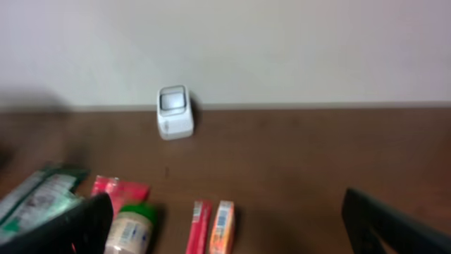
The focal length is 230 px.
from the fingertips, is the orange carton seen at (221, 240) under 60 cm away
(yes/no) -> yes
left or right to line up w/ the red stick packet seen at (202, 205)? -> left
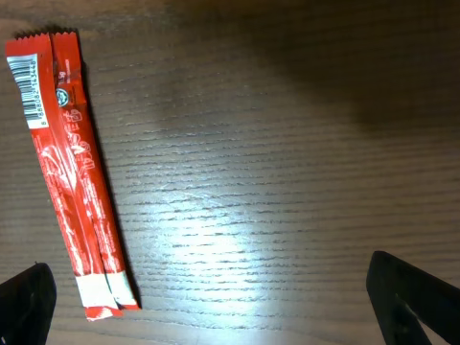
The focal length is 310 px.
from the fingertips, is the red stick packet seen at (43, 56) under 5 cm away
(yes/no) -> no
